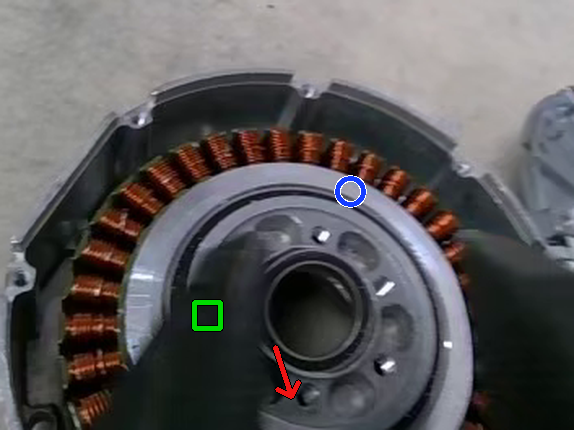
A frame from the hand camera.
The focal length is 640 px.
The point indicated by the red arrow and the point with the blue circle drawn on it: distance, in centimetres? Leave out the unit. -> 3.6
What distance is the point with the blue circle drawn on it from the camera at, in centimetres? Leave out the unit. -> 11.2
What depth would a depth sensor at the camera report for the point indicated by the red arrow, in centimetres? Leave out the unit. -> 9.9
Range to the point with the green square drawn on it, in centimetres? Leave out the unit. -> 7.9
